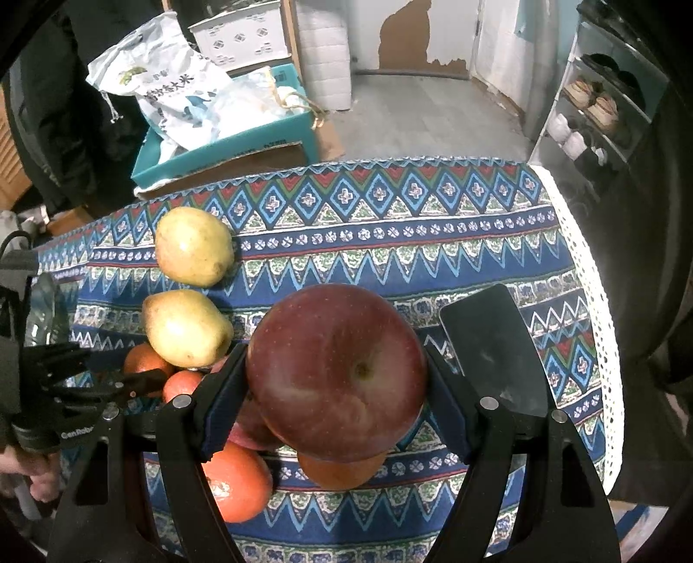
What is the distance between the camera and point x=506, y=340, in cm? 18.6cm.
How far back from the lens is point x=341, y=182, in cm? 25.7cm.
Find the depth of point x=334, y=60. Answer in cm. 74.1cm.
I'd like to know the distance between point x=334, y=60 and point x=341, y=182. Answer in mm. 860mm.
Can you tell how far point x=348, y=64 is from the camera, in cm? 76.1cm.
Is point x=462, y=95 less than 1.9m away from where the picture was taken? Yes.
